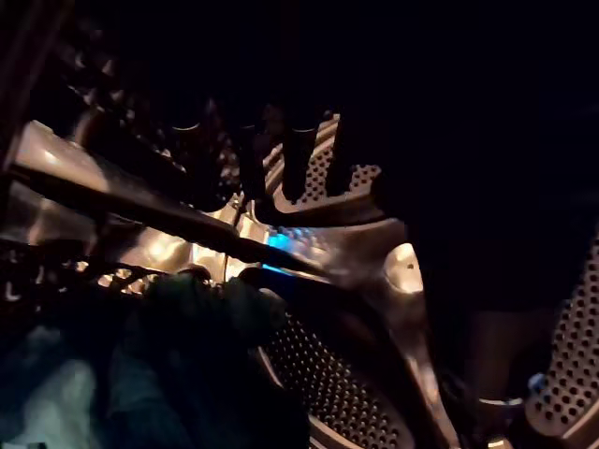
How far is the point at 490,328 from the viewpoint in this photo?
116mm

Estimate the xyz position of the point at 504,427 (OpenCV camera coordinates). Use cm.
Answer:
(10.6, 10.4, 15.1)

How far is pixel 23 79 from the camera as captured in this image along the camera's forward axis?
0.063m

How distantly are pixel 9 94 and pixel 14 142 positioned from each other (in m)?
0.032

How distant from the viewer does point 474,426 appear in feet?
0.514

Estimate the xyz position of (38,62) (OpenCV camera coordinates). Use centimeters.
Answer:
(-5.6, -3.6, 5.9)

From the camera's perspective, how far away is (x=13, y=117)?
0.229 ft

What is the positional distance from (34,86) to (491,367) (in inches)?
7.24

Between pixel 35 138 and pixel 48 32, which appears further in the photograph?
pixel 35 138

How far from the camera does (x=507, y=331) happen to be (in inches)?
3.73

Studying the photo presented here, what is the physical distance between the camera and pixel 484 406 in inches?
5.63

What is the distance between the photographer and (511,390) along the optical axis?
0.135 metres

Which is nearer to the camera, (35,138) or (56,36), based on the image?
(56,36)

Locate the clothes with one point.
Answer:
[192,313]

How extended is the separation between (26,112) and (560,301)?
155 millimetres

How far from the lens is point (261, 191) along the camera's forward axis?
0.128 metres
